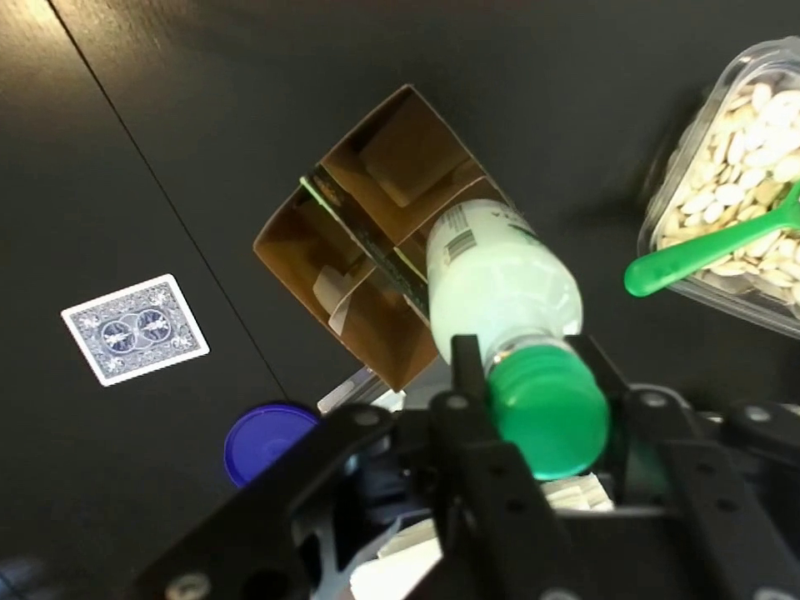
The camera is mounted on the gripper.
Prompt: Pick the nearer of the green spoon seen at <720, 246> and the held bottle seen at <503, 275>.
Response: the held bottle

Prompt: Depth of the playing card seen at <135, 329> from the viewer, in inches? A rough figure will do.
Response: about 18 inches

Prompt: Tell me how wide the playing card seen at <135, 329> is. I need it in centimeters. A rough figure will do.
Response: about 7 centimeters

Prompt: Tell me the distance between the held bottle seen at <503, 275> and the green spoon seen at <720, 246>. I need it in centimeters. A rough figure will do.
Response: about 21 centimeters

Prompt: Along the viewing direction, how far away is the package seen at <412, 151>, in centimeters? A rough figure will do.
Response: about 40 centimeters

